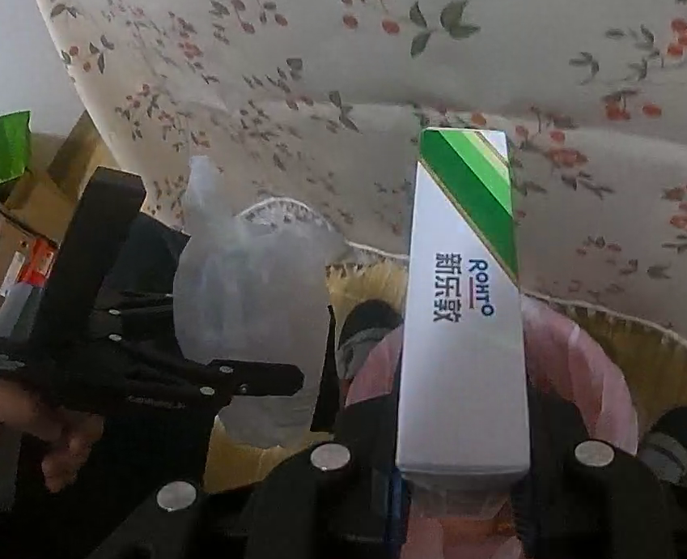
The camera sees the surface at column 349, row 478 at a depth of 3.1 inches.
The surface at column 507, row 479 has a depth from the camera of 3.1 inches.
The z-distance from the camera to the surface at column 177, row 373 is 8.7 inches.
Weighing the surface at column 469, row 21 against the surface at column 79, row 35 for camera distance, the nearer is the surface at column 469, row 21.
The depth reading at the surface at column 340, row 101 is 13.4 inches.
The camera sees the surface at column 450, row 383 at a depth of 3.4 inches.
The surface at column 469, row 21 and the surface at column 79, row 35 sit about 17.0 inches from each other.
